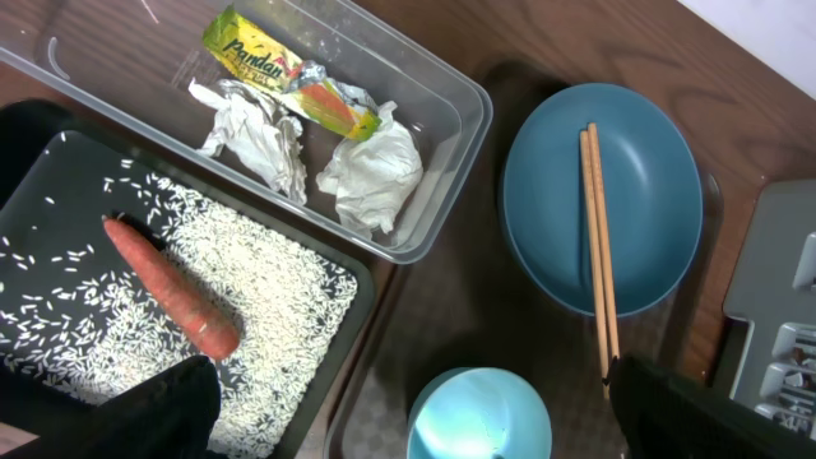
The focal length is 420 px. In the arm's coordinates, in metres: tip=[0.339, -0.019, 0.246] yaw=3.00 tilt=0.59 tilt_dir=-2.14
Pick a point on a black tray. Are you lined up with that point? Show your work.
Black tray: pixel (38, 123)
Going straight down, the gripper lands at: (325, 291)
Error right in the picture ≈ -0.197 m
Error up in the picture ≈ 0.116 m
Picture right, in the arm's axes = (cos(yaw), sin(yaw)) = (cos(3.00), sin(3.00)) = (-0.990, 0.141)
Picture up, in the arm's axes = (-sin(yaw), cos(yaw)) = (-0.141, -0.990)
Move = error right × picture right + error up × picture up = -0.197 × (-0.990, 0.141) + 0.116 × (-0.141, -0.990) = (0.179, -0.143) m
Target = tip + move = (0.339, -0.019) + (0.179, -0.143) = (0.518, -0.162) m
Length of the move = √(0.179² + (-0.143)²) = 0.229 m
Lined up (within 0.02 m)? 0.229 ≥ 0.02, so no
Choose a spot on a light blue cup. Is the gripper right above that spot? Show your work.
Light blue cup: pixel (480, 418)
Going straight down, the gripper lands at: (325, 291)
Error right in the picture ≈ 0.134 m
Error up in the picture ≈ -0.110 m
Picture right, in the arm's axes = (cos(yaw), sin(yaw)) = (cos(3.00), sin(3.00)) = (-0.990, 0.141)
Picture up, in the arm's axes = (-sin(yaw), cos(yaw)) = (-0.141, -0.990)
Move = error right × picture right + error up × picture up = 0.134 × (-0.990, 0.141) + (-0.110) × (-0.141, -0.990) = (-0.117, 0.128) m
Target = tip + move = (0.339, -0.019) + (-0.117, 0.128) = (0.222, 0.109) m
Length of the move = √((-0.117)² + 0.128²) = 0.173 m
Lined up (within 0.02 m)? 0.173 ≥ 0.02, so no
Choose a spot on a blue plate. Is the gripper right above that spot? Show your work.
Blue plate: pixel (647, 161)
Going straight down, the gripper lands at: (325, 291)
Error right in the picture ≈ 0.302 m
Error up in the picture ≈ 0.125 m
Picture right, in the arm's axes = (cos(yaw), sin(yaw)) = (cos(3.00), sin(3.00)) = (-0.990, 0.141)
Picture up, in the arm's axes = (-sin(yaw), cos(yaw)) = (-0.141, -0.990)
Move = error right × picture right + error up × picture up = 0.302 × (-0.990, 0.141) + 0.125 × (-0.141, -0.990) = (-0.317, -0.081) m
Target = tip + move = (0.339, -0.019) + (-0.317, -0.081) = (0.022, -0.100) m
Length of the move = √((-0.317)² + (-0.081)²) = 0.327 m
Lined up (within 0.02 m)? 0.327 ≥ 0.02, so no
